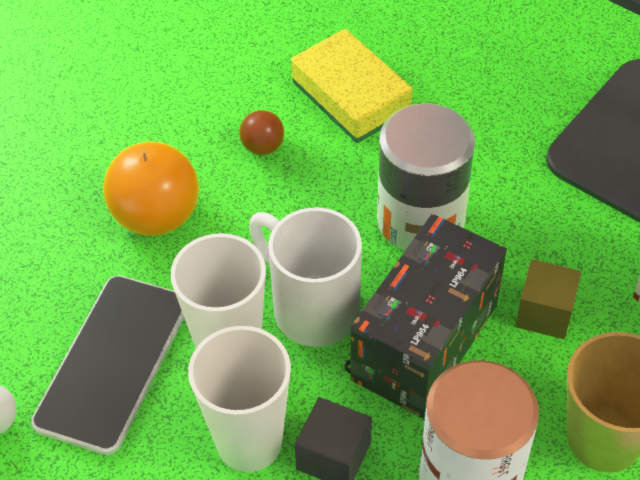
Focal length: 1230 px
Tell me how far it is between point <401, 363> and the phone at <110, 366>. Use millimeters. approx. 231 mm
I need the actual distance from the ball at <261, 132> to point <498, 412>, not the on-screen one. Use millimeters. approx. 365 mm
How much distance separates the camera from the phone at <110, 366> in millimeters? approx. 950 mm
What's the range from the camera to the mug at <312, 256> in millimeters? approx. 983 mm
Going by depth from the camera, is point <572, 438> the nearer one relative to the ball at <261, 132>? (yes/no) yes
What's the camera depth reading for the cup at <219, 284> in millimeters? approx. 933 mm
